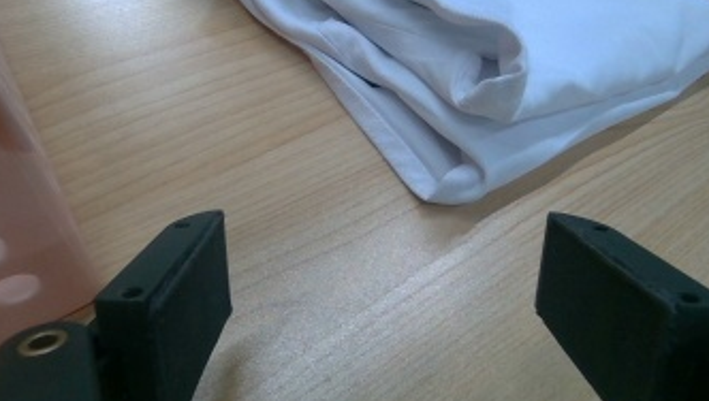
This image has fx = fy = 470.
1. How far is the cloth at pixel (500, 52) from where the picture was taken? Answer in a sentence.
Seen from the camera, the cloth at pixel (500, 52) lies at a depth of 0.137 meters.
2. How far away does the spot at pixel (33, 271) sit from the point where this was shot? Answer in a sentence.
Seen from the camera, the spot at pixel (33, 271) lies at a depth of 0.099 meters.
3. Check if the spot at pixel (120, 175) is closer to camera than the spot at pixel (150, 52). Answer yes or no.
yes
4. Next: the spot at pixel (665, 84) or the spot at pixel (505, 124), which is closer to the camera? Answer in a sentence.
Between the spot at pixel (505, 124) and the spot at pixel (665, 84), the nearer to the camera turns out to be the spot at pixel (505, 124).
